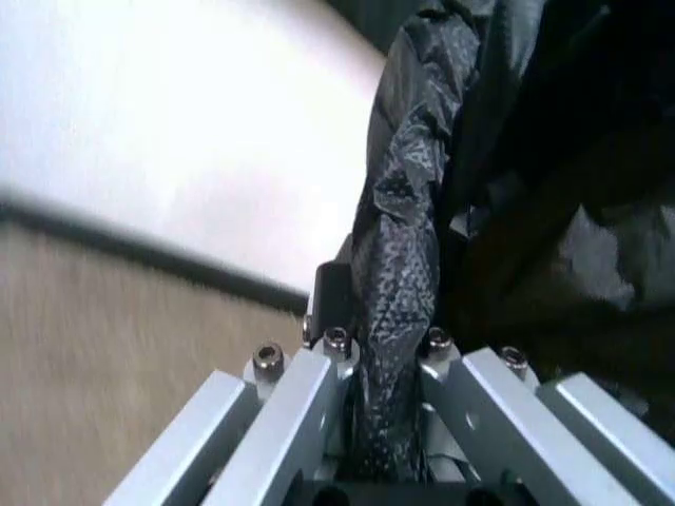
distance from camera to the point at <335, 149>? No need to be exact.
That's 18 inches.
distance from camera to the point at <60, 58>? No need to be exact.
That's 13 inches.
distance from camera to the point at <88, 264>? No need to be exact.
That's 20 inches.
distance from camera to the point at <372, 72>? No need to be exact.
That's 16 inches.
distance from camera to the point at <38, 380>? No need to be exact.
That's 16 inches.
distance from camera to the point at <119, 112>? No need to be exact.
That's 15 inches.
